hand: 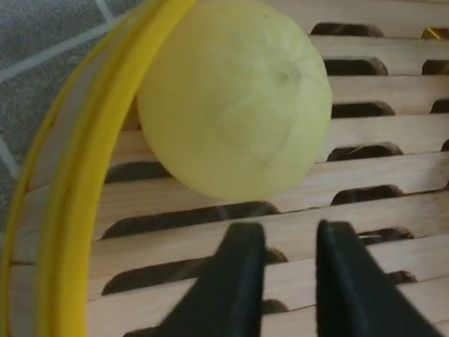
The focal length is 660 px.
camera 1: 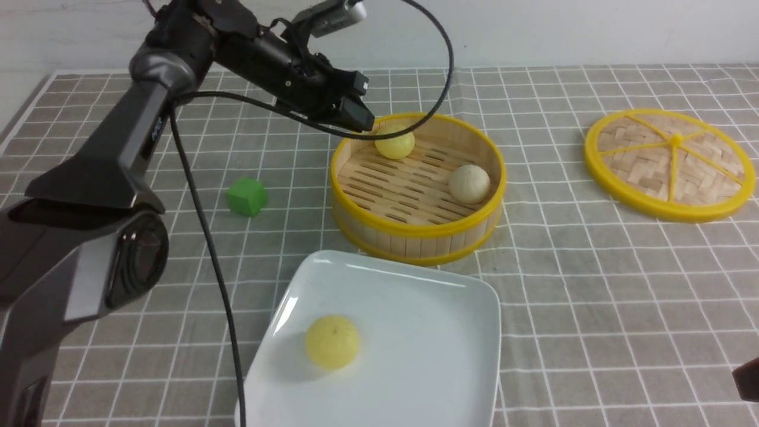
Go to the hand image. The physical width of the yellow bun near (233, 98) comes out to 2 in.
